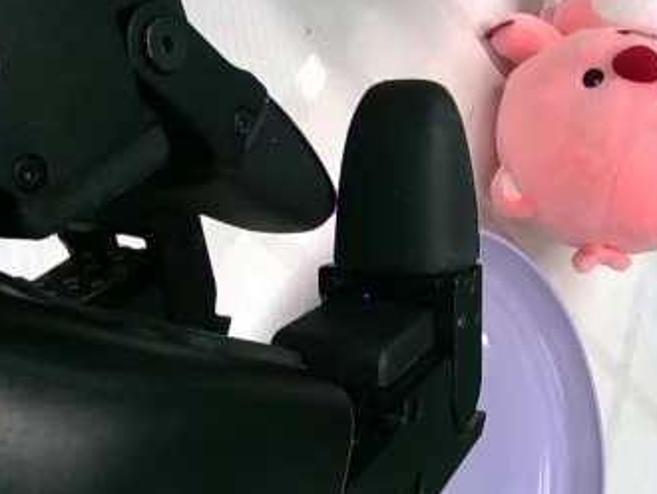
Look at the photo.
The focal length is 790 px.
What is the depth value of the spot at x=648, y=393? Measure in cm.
52cm

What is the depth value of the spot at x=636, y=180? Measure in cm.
38cm

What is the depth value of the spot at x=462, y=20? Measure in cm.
42cm

